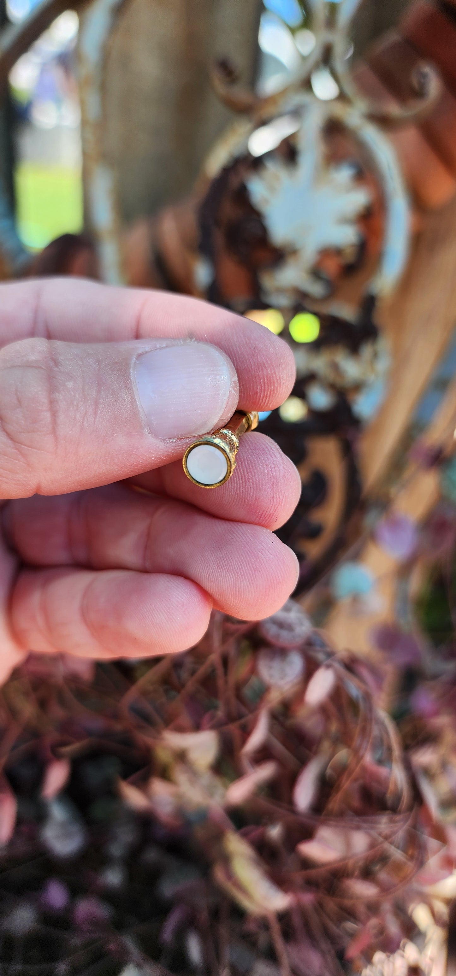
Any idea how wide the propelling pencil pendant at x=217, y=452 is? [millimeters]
Maybe 7 mm.
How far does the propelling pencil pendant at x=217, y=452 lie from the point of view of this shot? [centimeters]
It's roughly 11.2 cm from the lens.
